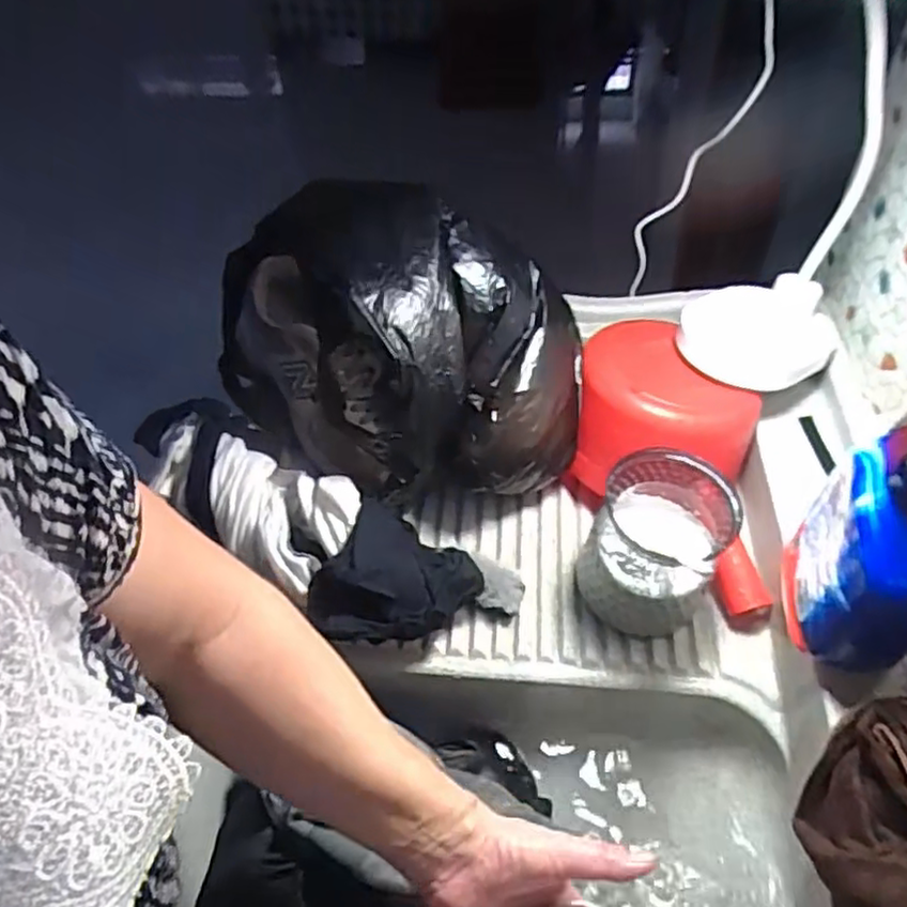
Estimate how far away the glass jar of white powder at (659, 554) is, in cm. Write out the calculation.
Endpoints: (692, 456), (623, 633)
Real span ≈ 15.5 cm
Span in the image = √((692 - 623)² + (633 - 456)²) = 190 px
Focal length ≈ 730 px
Depth = focal length × real span / span in the image = 730 × 15.5 / 190 = 59.6 cm
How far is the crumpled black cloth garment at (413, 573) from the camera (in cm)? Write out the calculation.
Endpoints: (309, 585), (523, 585)
Real span ≈ 16.5 cm
Span in the image = 523 - 309 = 214 px
Depth = focal length × real span / span in the image = 730 × 16.5 / 214 = 56.3 cm
